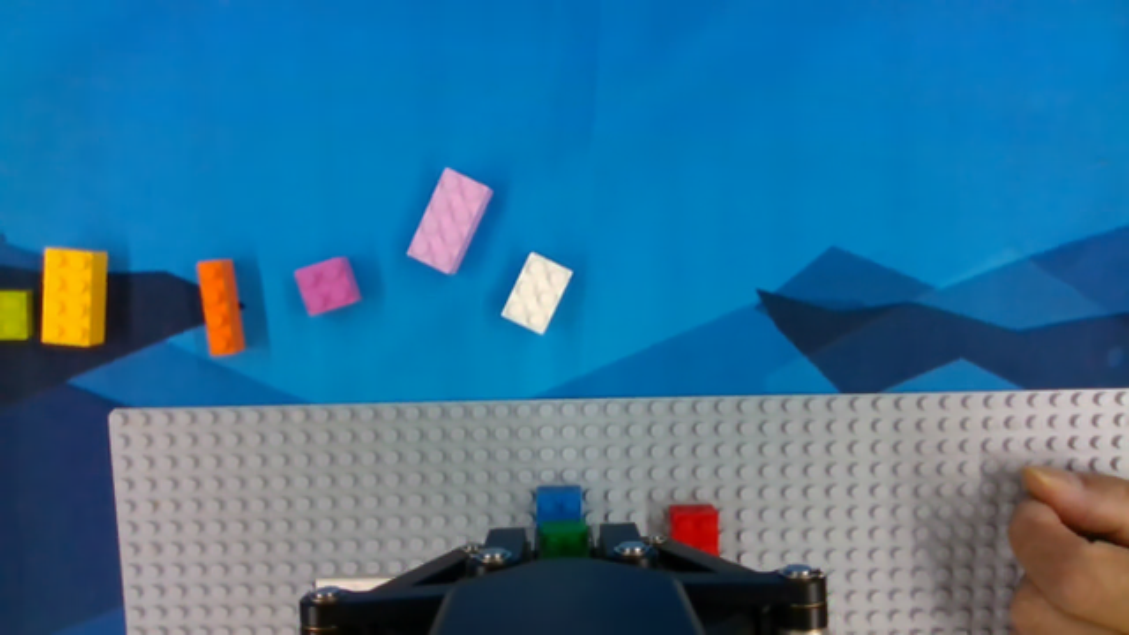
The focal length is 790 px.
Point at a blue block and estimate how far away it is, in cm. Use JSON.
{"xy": [558, 496], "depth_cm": 28.2}
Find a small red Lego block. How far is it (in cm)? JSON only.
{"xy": [688, 517], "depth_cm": 28.4}
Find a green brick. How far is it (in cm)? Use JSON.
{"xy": [13, 298], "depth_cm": 27.1}
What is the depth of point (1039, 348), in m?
0.29
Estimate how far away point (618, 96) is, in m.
0.28
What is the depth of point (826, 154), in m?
0.28
